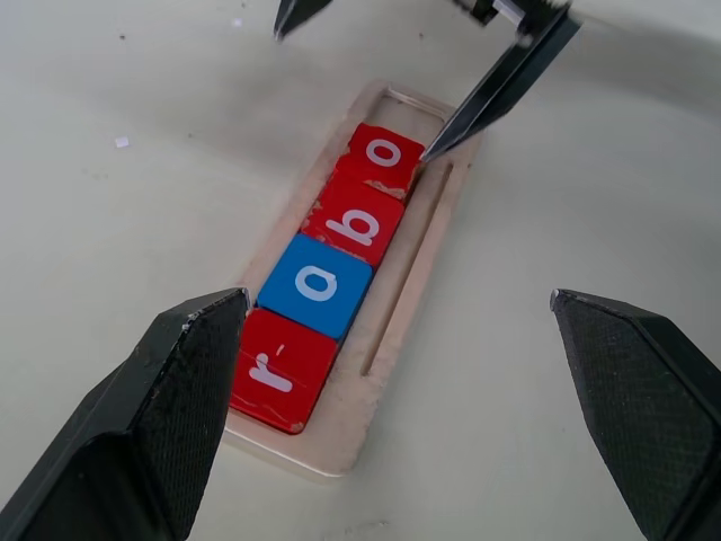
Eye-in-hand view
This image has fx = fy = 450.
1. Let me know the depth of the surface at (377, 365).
14.7 cm
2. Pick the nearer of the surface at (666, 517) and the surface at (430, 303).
the surface at (666, 517)
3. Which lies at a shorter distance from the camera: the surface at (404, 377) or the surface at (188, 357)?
the surface at (188, 357)
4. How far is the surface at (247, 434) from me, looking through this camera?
13.0 cm
